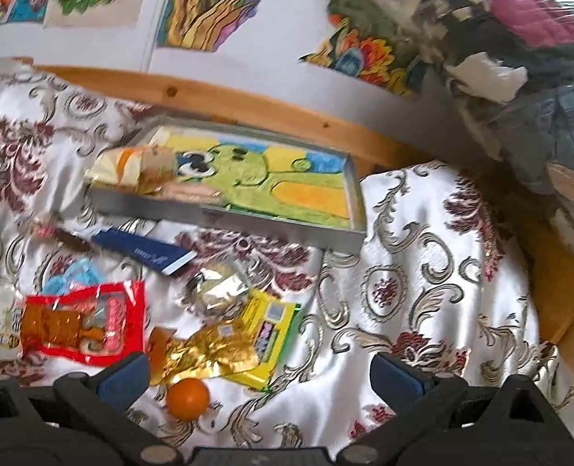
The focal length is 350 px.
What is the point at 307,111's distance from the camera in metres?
0.579

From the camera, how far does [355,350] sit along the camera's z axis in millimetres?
321

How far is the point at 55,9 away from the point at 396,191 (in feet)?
2.676

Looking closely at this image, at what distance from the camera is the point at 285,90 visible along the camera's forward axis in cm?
62.9

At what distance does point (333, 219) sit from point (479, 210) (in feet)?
0.673

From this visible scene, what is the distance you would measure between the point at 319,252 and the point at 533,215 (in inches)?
14.11

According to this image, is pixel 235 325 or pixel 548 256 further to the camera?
pixel 548 256

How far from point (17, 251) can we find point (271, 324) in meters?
0.296

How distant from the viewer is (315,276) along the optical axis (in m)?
0.392

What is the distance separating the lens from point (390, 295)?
380 mm

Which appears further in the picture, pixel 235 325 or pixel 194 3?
pixel 194 3

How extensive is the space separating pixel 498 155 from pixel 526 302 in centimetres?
21.7

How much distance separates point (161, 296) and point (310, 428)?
0.194m

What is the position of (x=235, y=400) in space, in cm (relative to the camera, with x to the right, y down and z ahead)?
(-4.1, 13.8, 26.0)

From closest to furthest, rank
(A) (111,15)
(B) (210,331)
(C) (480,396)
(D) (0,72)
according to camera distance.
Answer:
(C) (480,396), (B) (210,331), (D) (0,72), (A) (111,15)

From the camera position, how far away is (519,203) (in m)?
0.469

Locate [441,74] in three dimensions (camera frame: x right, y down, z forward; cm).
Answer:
(23.4, -24.3, 44.5)

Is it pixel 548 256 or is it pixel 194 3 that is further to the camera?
pixel 194 3

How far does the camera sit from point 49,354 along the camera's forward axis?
24.1 centimetres

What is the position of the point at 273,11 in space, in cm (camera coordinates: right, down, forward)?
(-1.7, -42.7, 56.3)

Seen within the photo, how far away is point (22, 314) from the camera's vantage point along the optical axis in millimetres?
254

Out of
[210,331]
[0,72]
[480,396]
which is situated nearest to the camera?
[480,396]

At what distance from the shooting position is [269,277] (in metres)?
0.373
